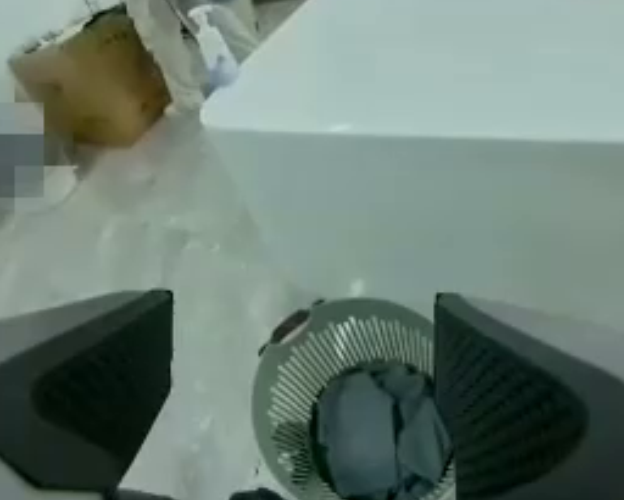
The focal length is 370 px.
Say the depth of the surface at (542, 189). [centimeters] 45.5cm
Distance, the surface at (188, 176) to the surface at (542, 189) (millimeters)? 1349mm
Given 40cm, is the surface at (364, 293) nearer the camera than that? no
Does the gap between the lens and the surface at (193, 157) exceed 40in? yes
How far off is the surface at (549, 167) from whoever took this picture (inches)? 16.5in
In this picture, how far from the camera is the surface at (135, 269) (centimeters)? 124.3cm
